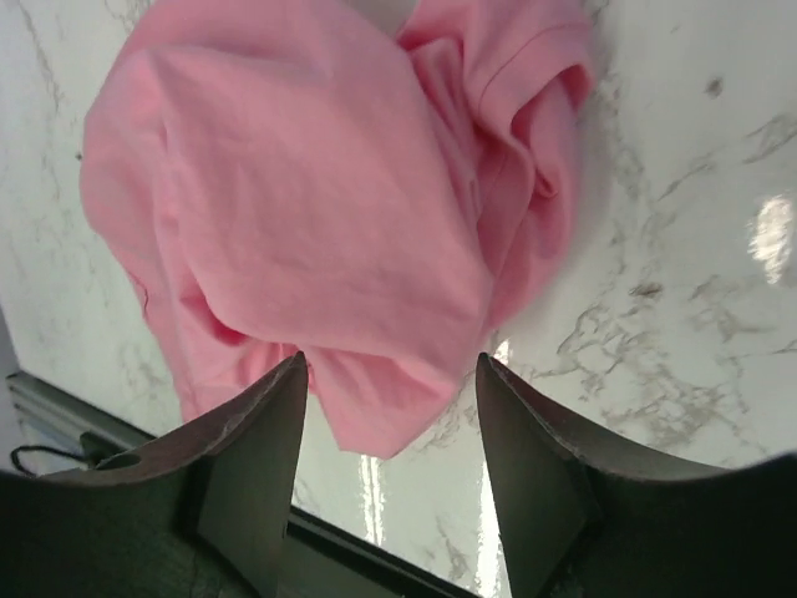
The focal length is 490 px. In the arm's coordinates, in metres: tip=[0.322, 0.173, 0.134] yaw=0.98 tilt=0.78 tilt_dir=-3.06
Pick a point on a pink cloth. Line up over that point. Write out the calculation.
Pink cloth: at (314, 183)
Where the gripper would land: (472, 312)
Error right in the picture ≈ -0.063 m
Error up in the picture ≈ 0.051 m
Picture right, in the arm's axes = (cos(yaw), sin(yaw)) = (cos(0.98), sin(0.98)) = (0.557, 0.830)
Picture up, in the arm's axes = (-sin(yaw), cos(yaw)) = (-0.830, 0.557)
Move = error right × picture right + error up × picture up = -0.063 × (0.557, 0.830) + 0.051 × (-0.830, 0.557) = (-0.077, -0.024) m
Target = tip + move = (0.322, 0.173) + (-0.077, -0.024) = (0.245, 0.149) m
Distance to move = √((-0.077)² + (-0.024)²) = 0.081 m
Already lined up (within 0.02 m)? 0.081 ≥ 0.02, so no
